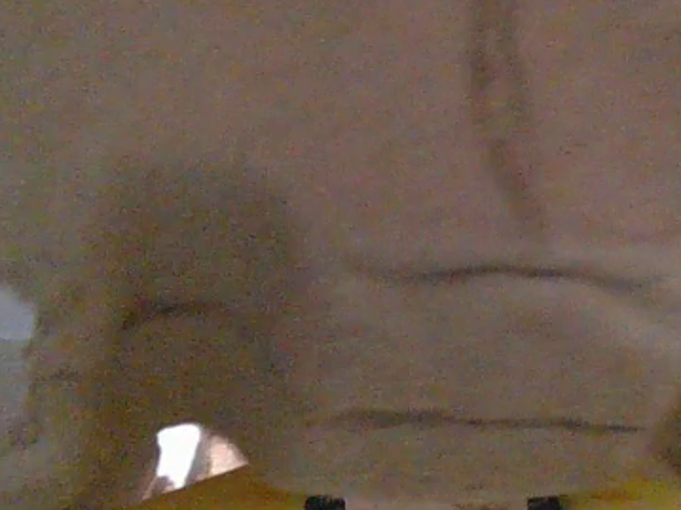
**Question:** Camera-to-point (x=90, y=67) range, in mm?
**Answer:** 112mm

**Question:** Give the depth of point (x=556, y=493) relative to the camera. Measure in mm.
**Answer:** 76mm

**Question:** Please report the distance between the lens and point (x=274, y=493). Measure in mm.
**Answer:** 79mm

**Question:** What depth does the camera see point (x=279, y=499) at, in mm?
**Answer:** 77mm

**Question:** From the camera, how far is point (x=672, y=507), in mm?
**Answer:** 71mm

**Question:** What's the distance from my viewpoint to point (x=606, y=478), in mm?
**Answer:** 76mm

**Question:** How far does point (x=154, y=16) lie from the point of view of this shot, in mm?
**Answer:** 110mm

